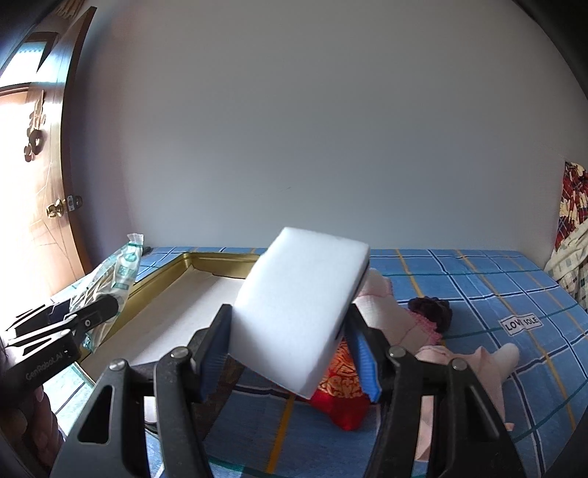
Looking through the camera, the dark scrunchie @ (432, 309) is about 23.6 centimeters away.
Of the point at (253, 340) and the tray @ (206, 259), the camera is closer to the point at (253, 340).
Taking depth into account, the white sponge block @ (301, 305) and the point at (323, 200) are 40.0 centimeters apart.
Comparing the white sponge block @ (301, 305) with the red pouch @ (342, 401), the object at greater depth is the red pouch.
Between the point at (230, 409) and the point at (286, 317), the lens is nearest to the point at (286, 317).
